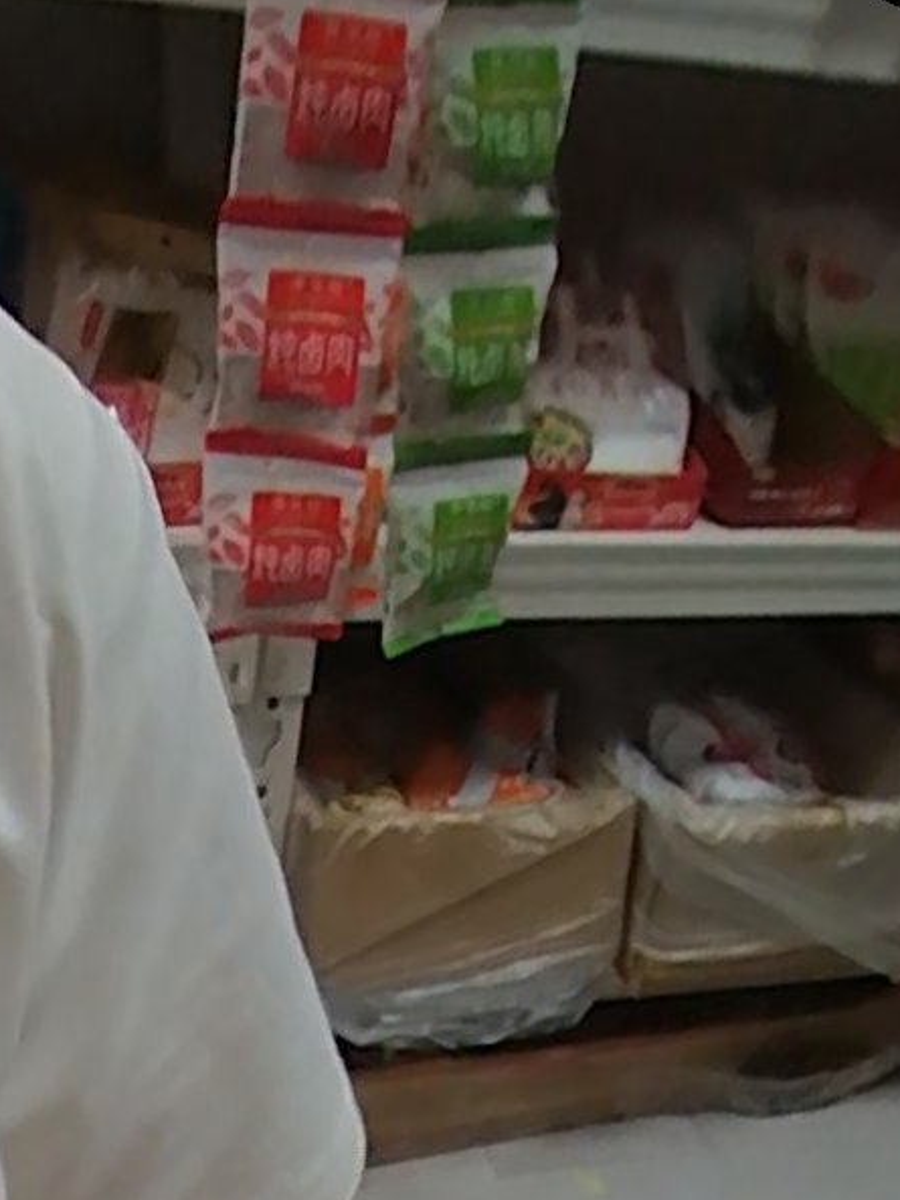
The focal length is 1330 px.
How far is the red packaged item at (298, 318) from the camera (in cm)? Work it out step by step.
Opposite edges: (309, 201), (309, 435)
Physical size ≈ 12.0 cm
Size in the image = 435 - 201 = 234 px
Depth = focal length * physical size / size in the image = 1330 * 12.0 / 234 = 68.2 cm
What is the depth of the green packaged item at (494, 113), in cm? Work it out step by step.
Opposite edges: (518, 4), (481, 244)
Physical size ≈ 12.0 cm
Size in the image = sqrt((518 - 481)^2 + (244 - 4)^2) = 243 px
Depth = focal length * physical size / size in the image = 1330 * 12.0 / 243 = 65.7 cm
